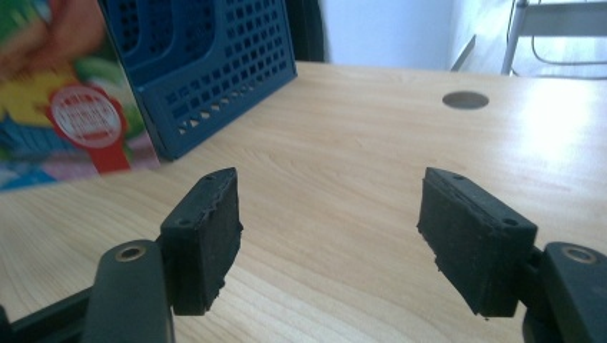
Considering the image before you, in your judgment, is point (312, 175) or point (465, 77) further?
point (465, 77)

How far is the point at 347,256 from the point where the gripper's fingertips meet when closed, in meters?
0.122

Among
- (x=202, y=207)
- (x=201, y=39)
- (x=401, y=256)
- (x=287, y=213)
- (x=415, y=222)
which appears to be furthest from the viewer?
(x=201, y=39)

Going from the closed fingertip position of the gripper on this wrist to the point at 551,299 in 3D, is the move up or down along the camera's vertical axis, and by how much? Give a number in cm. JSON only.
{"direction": "down", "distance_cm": 1.7}

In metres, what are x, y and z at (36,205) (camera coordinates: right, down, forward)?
(-0.286, 0.037, 0.332)

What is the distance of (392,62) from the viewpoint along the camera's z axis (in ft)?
5.537

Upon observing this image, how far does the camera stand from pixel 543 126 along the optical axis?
304mm

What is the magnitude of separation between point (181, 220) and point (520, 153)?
1.005 feet

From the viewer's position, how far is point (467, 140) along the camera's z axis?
0.305m

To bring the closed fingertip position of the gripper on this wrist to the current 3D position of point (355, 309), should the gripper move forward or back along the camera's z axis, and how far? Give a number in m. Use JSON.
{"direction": "forward", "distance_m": 0.076}

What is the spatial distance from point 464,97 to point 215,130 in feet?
1.014

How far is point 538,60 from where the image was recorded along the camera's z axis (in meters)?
1.784

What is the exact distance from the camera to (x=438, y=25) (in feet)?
4.855

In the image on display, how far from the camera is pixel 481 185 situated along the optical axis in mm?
254

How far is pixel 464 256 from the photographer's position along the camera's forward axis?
75mm

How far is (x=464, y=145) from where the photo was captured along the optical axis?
300mm

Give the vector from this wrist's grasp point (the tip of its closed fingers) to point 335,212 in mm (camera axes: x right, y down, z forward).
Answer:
(18, 27, 144)

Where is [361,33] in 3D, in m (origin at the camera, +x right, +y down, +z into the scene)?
(0.318, -0.750, 1.687)

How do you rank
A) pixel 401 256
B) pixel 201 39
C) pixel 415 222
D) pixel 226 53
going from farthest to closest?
pixel 201 39, pixel 226 53, pixel 415 222, pixel 401 256

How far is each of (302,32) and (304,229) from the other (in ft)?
4.581

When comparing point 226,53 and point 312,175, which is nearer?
point 312,175

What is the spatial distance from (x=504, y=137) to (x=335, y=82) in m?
0.248

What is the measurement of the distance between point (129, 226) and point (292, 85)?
1.031ft

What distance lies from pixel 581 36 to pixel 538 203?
1.712m

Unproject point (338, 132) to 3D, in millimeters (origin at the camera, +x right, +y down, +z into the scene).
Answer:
(40, -44, 354)

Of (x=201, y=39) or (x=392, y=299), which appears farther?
(x=201, y=39)

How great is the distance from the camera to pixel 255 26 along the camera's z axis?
0.413m
